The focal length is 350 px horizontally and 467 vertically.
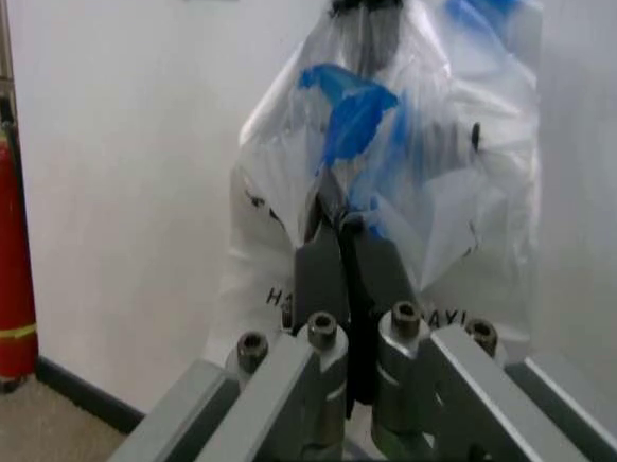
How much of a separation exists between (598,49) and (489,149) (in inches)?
5.16

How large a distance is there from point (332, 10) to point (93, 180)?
521mm

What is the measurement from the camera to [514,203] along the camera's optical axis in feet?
0.982

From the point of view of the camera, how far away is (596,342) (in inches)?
13.65

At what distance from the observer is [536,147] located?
0.298 metres

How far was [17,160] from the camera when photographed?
76.6cm

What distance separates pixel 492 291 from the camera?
0.306 meters

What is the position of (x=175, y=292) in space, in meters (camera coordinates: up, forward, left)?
(-0.080, 0.584, 0.228)

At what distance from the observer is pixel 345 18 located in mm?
376

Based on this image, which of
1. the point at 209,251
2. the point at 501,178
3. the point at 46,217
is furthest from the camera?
the point at 46,217

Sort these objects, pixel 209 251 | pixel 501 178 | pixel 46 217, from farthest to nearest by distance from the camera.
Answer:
pixel 46 217 > pixel 209 251 > pixel 501 178

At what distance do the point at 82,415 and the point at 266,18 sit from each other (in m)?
0.719

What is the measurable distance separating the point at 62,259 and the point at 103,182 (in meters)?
0.199

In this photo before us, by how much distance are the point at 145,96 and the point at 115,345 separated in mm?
372

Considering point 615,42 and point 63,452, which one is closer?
point 615,42

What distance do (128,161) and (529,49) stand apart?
23.28 inches

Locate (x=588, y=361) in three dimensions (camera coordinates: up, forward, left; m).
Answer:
(-0.099, 0.351, -0.283)

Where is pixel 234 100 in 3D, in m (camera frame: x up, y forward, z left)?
(0.141, 0.493, 0.107)

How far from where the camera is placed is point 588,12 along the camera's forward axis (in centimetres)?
32.2

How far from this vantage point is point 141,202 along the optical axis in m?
0.597

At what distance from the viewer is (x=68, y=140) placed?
66.6cm

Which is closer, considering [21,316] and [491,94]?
[491,94]

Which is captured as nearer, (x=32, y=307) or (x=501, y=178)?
(x=501, y=178)
